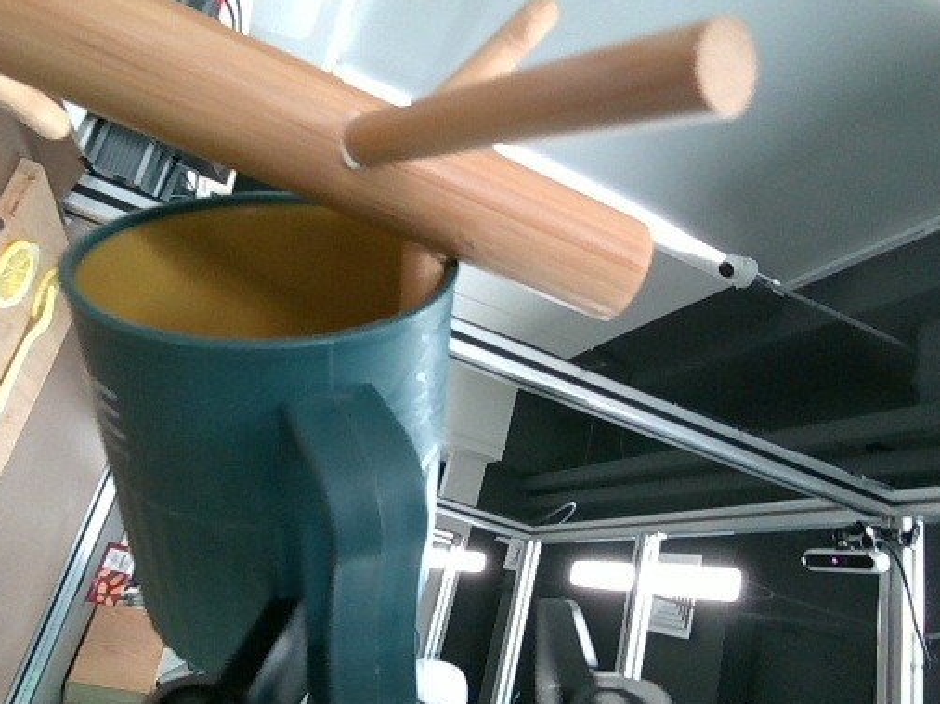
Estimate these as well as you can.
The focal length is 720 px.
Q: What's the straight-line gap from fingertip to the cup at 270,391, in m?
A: 0.072 metres
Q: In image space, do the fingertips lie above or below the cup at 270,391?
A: below
